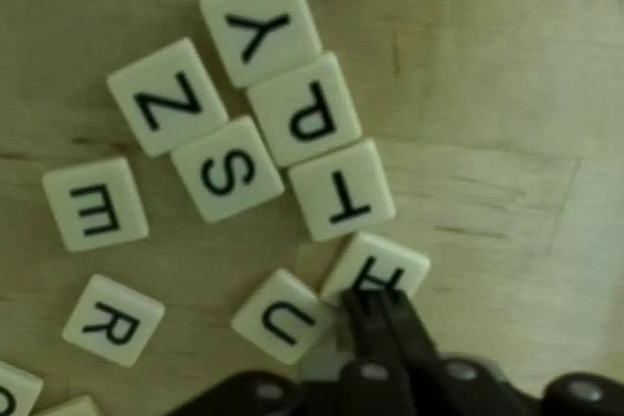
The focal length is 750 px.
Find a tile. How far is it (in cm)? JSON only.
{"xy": [222, 163], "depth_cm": 15.5}
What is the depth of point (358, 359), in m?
0.130
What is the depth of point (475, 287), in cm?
17.2
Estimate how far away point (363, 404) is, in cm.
11.6
